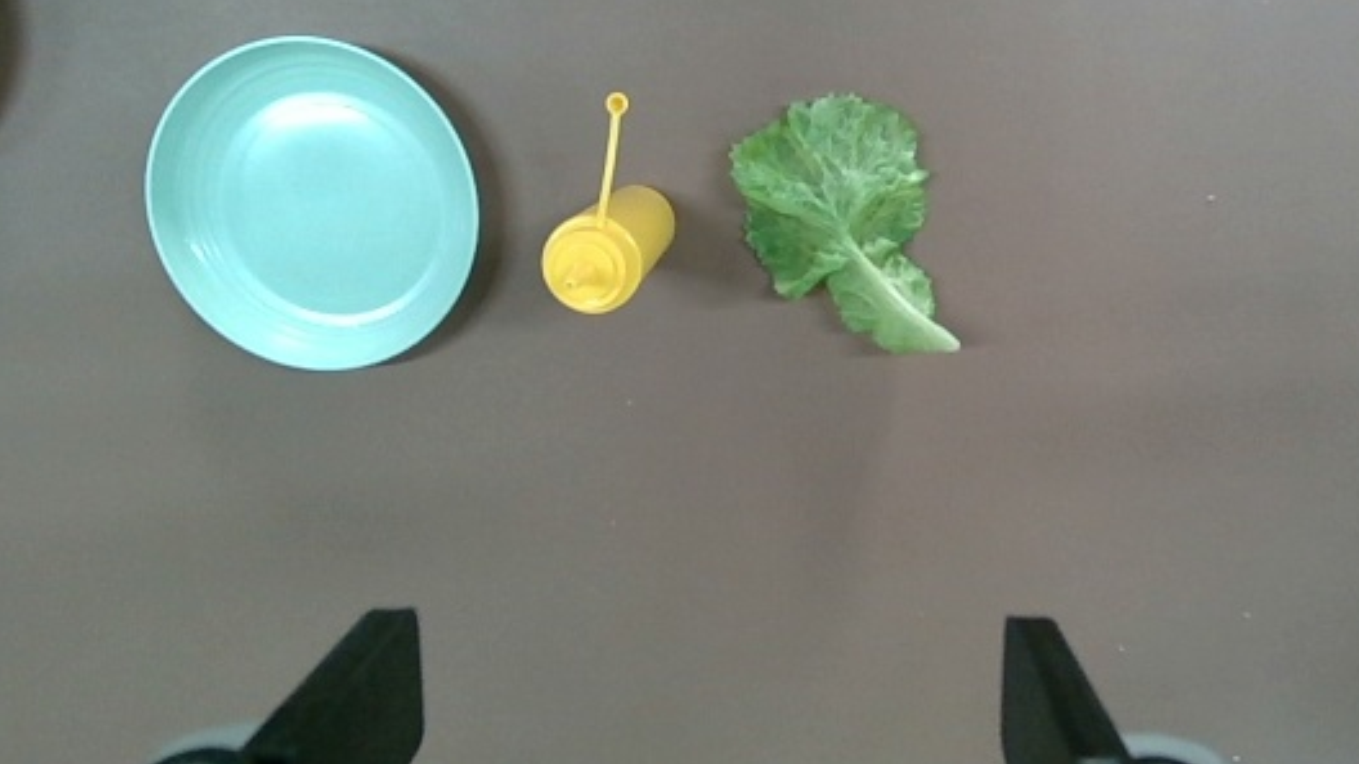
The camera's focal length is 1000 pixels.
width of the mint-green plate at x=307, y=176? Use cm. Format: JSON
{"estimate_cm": 19.7}
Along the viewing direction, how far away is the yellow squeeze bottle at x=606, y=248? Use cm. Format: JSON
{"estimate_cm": 46.2}
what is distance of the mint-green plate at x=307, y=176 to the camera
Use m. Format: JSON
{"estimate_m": 0.603}
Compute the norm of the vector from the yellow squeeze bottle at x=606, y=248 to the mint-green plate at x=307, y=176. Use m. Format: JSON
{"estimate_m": 0.256}
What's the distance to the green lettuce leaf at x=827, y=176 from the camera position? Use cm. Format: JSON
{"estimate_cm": 58.9}
